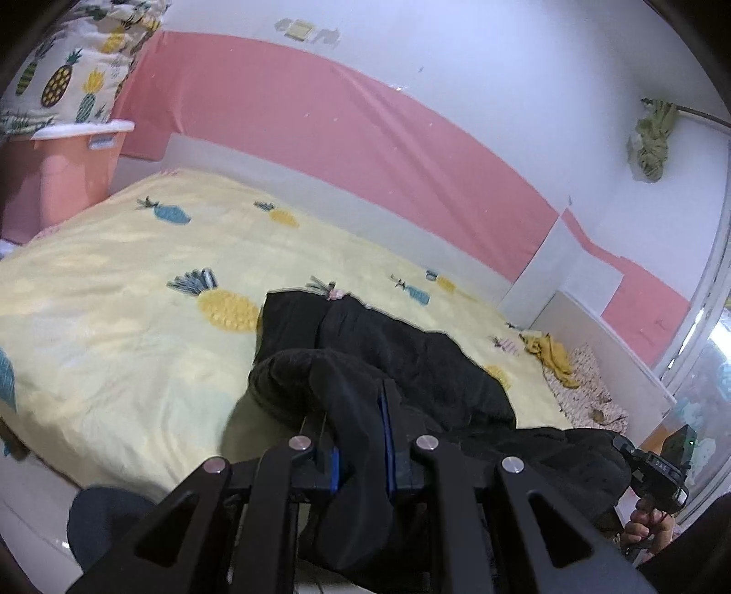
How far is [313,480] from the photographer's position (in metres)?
0.069

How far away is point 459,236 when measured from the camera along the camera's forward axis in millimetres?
1150

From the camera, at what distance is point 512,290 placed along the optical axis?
1.337 meters

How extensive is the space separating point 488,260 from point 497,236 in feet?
0.415

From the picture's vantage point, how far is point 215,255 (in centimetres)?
53.0

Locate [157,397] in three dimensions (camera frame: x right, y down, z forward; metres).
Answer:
(-0.220, 0.090, 0.237)

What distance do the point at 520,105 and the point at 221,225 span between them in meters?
1.273

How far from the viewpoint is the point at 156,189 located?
0.582 meters

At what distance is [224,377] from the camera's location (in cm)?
31.5

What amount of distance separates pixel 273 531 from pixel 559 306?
5.543 feet

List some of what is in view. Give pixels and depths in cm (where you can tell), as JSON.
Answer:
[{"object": "black padded jacket", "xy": [411, 366]}, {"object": "bed", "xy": [114, 320]}, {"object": "pink wall", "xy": [320, 128], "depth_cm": 85.1}]

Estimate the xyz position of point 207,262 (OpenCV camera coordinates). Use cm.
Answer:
(-30.9, -10.4, 49.7)

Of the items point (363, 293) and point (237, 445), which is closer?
point (237, 445)

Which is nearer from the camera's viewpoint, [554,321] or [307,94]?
[307,94]

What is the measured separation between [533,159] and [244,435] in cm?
142.9

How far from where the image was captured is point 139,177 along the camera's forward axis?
77.7 cm

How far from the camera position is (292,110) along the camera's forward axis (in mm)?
796
